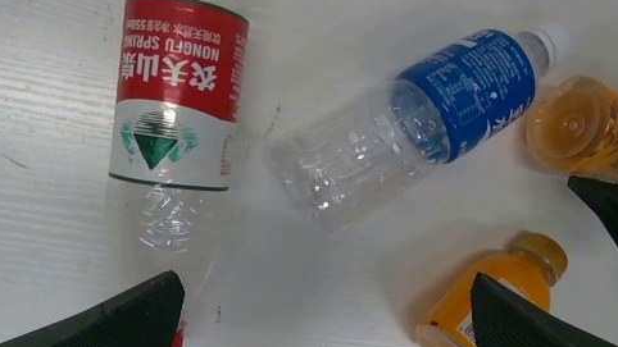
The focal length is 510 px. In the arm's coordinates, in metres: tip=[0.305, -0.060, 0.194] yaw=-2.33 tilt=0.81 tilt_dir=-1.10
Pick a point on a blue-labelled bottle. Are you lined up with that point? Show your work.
Blue-labelled bottle: at (341, 165)
Spot straight below the gripper: (241, 215)
Error right in the image ~ 0.066 m
Error up in the image ~ 0.031 m
Image right, in the arm's axes = (cos(yaw), sin(yaw)) = (cos(-2.33), sin(-2.33)) = (-0.688, -0.725)
Image up, in the arm's axes = (-sin(yaw), cos(yaw)) = (0.725, -0.688)
Move = error right * image right + error up * image up = 0.066 * (-0.688, -0.725) + 0.031 * (0.725, -0.688) = (-0.023, -0.069) m
Target = tip + move = (0.305, -0.060) + (-0.023, -0.069) = (0.282, -0.129) m
Distance to move = sqrt((-0.023)**2 + (-0.069)**2) = 0.073 m
Lined up (within 0.02 m)? 0.073 >= 0.02, so no
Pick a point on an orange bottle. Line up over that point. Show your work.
Orange bottle: at (592, 131)
Spot straight below the gripper: (241, 215)
Error right in the image ~ 0.210 m
Error up in the image ~ 0.055 m
Image right, in the arm's axes = (cos(yaw), sin(yaw)) = (cos(-2.33), sin(-2.33)) = (-0.688, -0.725)
Image up, in the arm's axes = (-sin(yaw), cos(yaw)) = (0.725, -0.688)
Move = error right * image right + error up * image up = 0.210 * (-0.688, -0.725) + 0.055 * (0.725, -0.688) = (-0.105, -0.190) m
Target = tip + move = (0.305, -0.060) + (-0.105, -0.190) = (0.200, -0.250) m
Distance to move = sqrt((-0.105)**2 + (-0.190)**2) = 0.217 m
Lined up before moving (within 0.02 m)? 0.217 >= 0.02, so no
